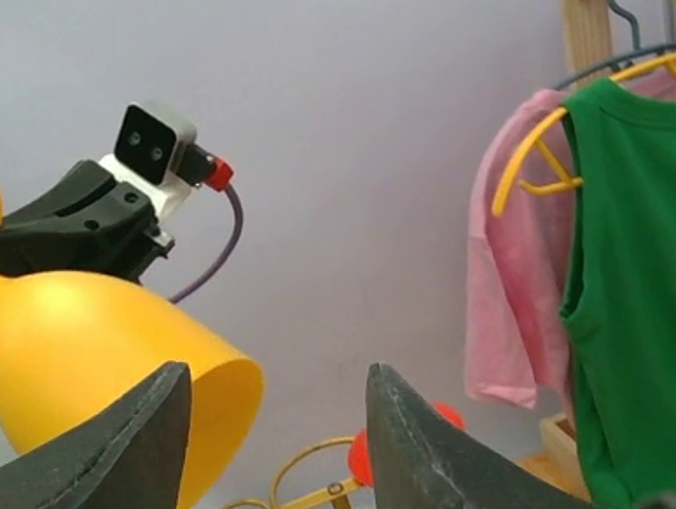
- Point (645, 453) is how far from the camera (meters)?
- 0.682 m
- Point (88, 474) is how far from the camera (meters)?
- 0.083 m
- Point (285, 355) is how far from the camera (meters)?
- 0.874 m
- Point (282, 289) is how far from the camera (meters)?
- 0.850 m
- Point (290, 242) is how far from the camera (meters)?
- 0.837 m
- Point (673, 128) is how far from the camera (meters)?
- 0.584 m
